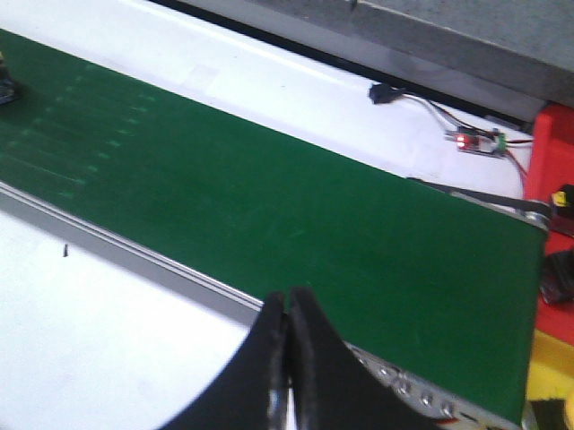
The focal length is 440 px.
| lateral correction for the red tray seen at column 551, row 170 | Right. |
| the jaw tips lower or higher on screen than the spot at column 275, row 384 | Higher. |
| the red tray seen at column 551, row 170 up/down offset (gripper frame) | 5.6 cm down. |
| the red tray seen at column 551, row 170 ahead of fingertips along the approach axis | 34.3 cm. |
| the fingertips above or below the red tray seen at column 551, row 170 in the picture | Below. |
